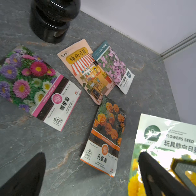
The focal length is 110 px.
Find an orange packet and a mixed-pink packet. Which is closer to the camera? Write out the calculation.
Orange packet: pixel (108, 132), depth ~ 29.8 cm
Mixed-pink packet: pixel (27, 81), depth ~ 23.5 cm
Depths: 23.5 < 29.8
Answer: mixed-pink packet
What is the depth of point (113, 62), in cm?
39.7
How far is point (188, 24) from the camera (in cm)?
51.6
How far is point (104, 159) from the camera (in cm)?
27.2
